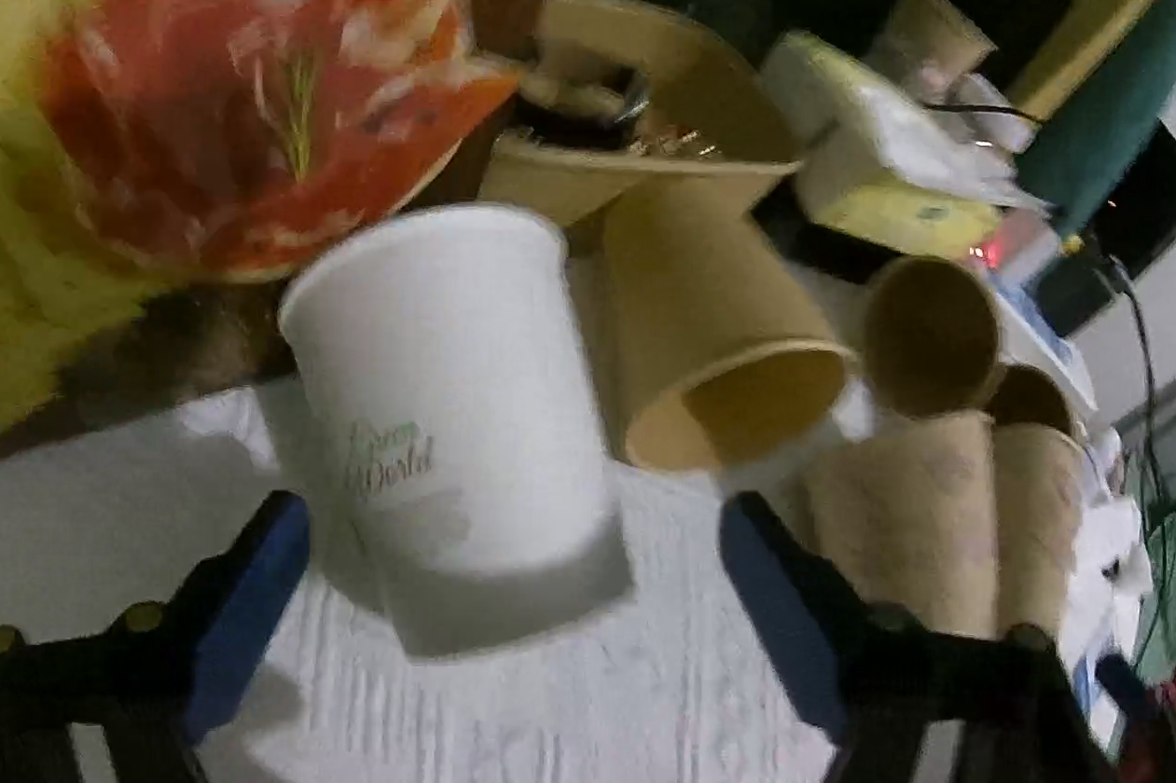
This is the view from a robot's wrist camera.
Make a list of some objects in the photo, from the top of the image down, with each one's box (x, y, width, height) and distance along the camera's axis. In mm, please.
brown paper cup: [602, 179, 249, 292], 133 mm
white paper cup: [280, 204, 351, 452], 113 mm
brown paper cup: [863, 256, 140, 162], 209 mm
brown paper cup: [806, 412, 191, 226], 138 mm

